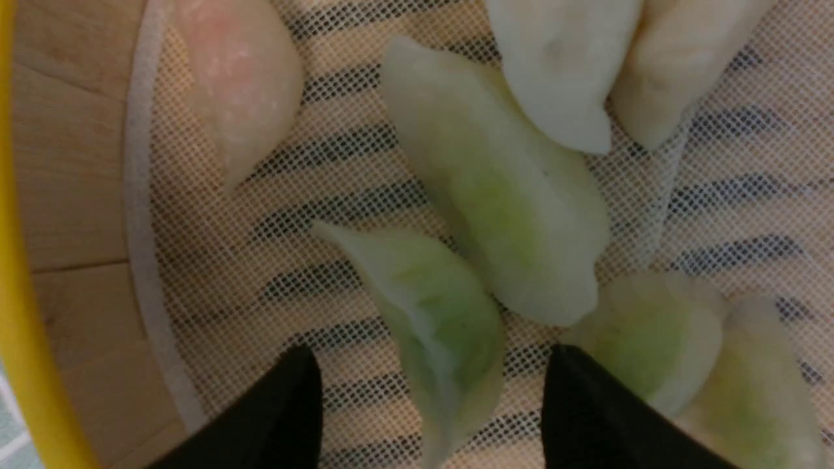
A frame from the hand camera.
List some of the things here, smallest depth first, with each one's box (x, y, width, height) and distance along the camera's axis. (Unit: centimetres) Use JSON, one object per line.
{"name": "white dumpling", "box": [486, 0, 157, 154], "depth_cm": 11.1}
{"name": "white dumpling", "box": [313, 221, 192, 248], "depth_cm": 11.3}
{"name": "white dumpling", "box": [381, 37, 230, 289], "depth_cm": 11.6}
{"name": "white dumpling", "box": [561, 272, 169, 146], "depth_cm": 11.7}
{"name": "white dumpling", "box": [171, 0, 133, 193], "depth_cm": 11.8}
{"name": "white dumpling", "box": [611, 0, 164, 150], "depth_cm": 11.9}
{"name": "white dumpling", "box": [676, 297, 152, 172], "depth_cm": 12.0}
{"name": "white mesh steamer liner", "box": [126, 0, 708, 468], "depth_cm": 12.7}

